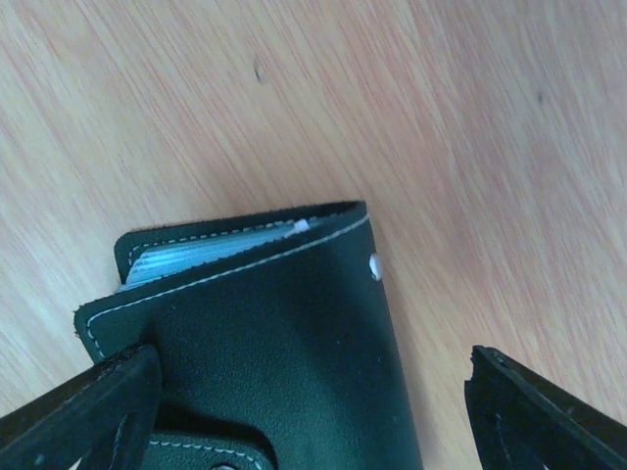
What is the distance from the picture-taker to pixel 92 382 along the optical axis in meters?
0.073

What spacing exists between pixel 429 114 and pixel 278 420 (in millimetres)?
93

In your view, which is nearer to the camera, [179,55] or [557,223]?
[179,55]

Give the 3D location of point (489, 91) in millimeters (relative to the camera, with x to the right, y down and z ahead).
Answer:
(53, -41, 112)

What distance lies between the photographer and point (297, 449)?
0.097m

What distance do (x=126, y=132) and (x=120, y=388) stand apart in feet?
0.213

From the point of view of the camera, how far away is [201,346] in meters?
0.090

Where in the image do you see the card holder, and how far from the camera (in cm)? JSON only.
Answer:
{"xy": [285, 334], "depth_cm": 9.2}

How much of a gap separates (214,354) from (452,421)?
0.289ft

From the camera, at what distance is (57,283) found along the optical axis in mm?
107

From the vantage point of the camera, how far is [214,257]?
95 mm

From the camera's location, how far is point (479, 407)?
8.6 cm

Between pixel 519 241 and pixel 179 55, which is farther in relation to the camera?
pixel 519 241

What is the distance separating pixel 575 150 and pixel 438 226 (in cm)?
4.9

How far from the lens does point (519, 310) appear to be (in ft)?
0.410

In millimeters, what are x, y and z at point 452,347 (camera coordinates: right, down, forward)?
(46, 38, 125)

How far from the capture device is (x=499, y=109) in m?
0.113

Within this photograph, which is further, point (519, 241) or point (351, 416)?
point (519, 241)
